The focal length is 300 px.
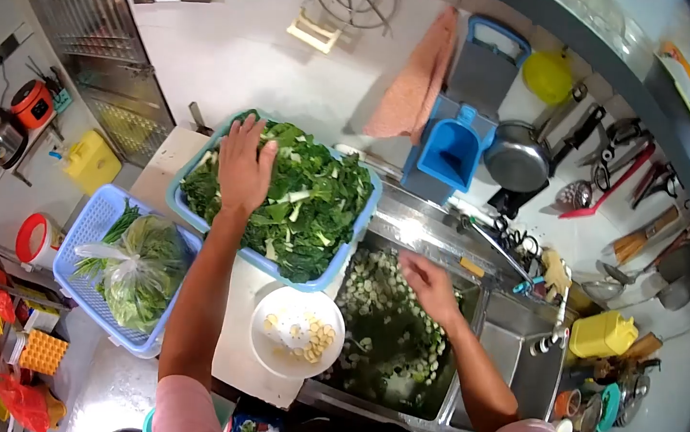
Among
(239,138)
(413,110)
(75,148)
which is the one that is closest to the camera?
(239,138)

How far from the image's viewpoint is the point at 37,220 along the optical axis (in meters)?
1.034

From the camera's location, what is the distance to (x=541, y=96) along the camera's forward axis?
1.353 feet

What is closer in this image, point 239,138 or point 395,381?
point 239,138

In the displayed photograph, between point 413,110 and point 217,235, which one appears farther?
point 413,110

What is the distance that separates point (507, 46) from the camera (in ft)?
1.259

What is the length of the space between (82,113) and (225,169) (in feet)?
5.713

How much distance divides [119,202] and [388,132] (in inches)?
31.11

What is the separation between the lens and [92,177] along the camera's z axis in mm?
1356

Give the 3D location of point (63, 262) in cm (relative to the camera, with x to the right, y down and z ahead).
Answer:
(-80.0, 13.2, 55.5)

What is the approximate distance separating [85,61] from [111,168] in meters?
0.774

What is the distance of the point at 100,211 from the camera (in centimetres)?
66.1

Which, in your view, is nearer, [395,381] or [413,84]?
[413,84]

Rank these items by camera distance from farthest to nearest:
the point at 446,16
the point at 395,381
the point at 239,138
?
the point at 395,381 > the point at 239,138 > the point at 446,16

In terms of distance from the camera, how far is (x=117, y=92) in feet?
3.653

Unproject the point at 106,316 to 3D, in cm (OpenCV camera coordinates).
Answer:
(-59.8, 26.0, 53.8)

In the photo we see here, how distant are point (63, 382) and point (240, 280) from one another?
6.022ft

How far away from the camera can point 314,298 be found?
2.403 ft

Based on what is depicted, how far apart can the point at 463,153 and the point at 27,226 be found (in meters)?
2.234

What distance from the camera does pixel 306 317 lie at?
719mm

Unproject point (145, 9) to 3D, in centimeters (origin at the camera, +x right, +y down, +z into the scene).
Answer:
(-48.8, -55.7, 49.8)

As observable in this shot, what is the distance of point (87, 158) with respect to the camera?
132.7 cm

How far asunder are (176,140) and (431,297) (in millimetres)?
889
